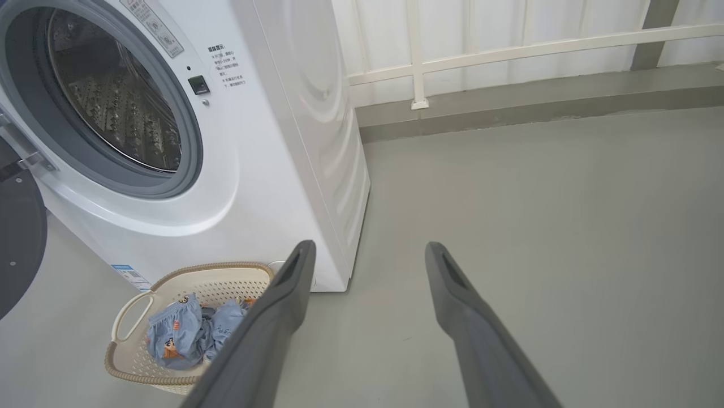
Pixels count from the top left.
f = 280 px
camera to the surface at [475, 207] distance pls Roughly 0.716 m from the viewpoint.
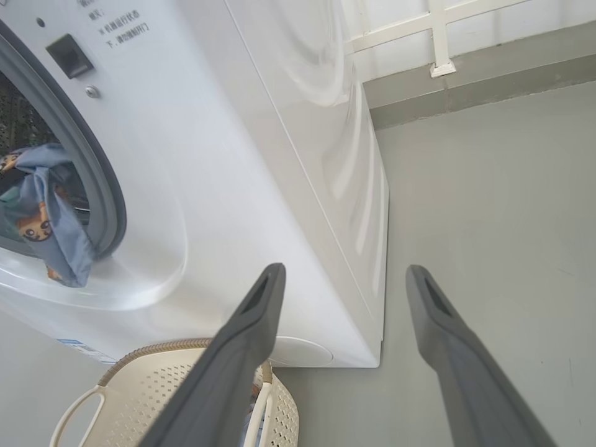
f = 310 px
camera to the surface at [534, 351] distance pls Roughly 0.345 m from the viewpoint.
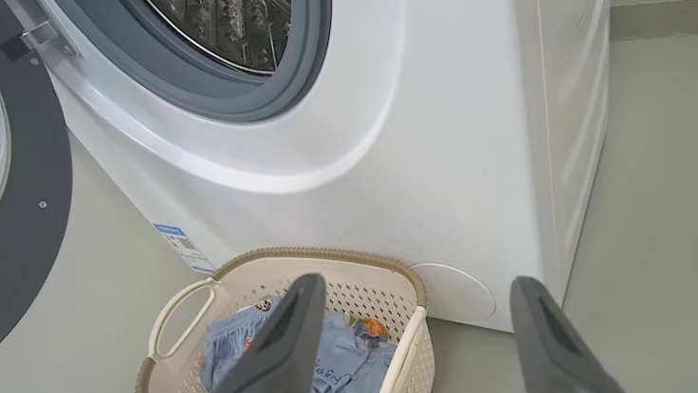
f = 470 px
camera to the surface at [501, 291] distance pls Roughly 0.443 m from the viewpoint.
